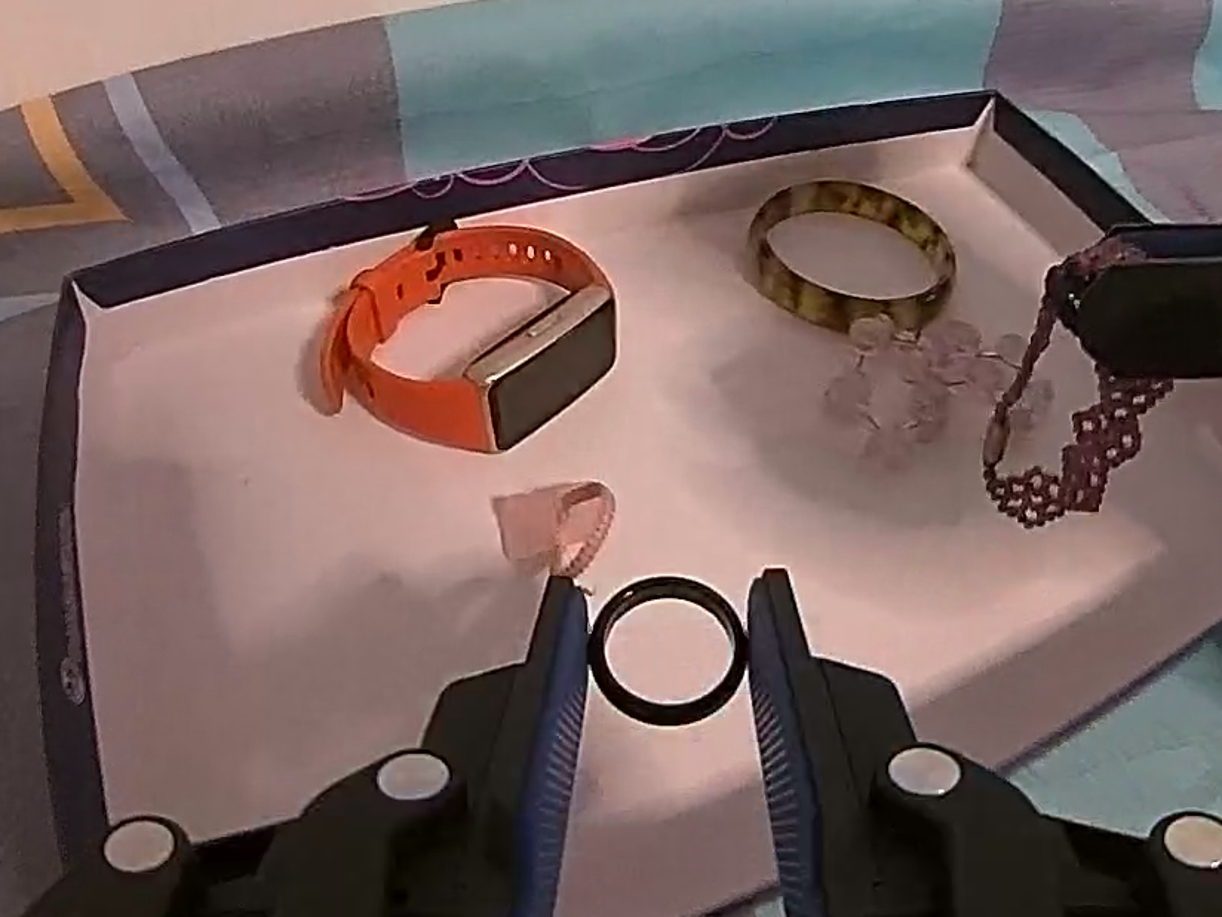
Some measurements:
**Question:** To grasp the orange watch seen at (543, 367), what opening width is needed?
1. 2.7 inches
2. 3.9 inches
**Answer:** 1. 2.7 inches

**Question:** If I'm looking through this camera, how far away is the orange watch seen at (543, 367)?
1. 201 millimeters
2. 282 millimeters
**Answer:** 1. 201 millimeters

